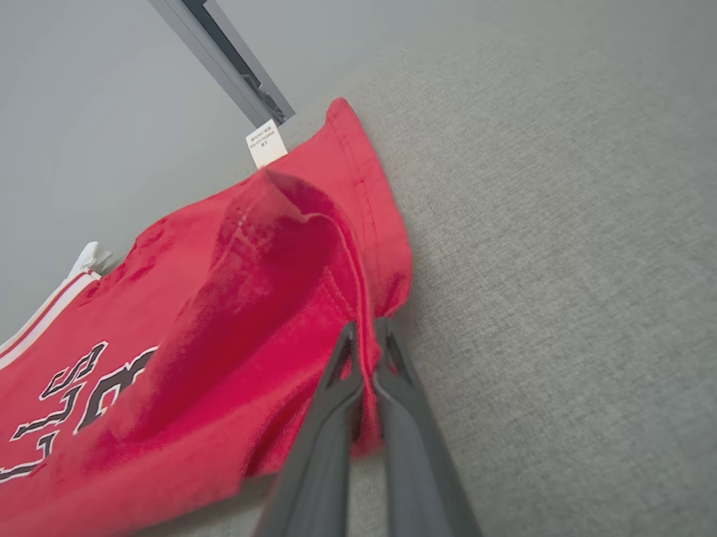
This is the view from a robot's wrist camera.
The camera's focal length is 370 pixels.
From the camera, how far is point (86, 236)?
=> The depth is 0.710 metres.
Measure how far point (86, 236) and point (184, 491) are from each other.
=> My estimate is 0.758 metres.
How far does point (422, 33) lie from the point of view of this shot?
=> The depth is 0.298 metres.
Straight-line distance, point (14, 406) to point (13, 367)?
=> Around 0.067 metres.
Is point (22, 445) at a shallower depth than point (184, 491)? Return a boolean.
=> False
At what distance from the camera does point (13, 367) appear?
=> 0.305 metres.
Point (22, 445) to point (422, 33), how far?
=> Straight line: 0.406 metres.
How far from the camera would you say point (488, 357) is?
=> Estimated at 0.117 metres.
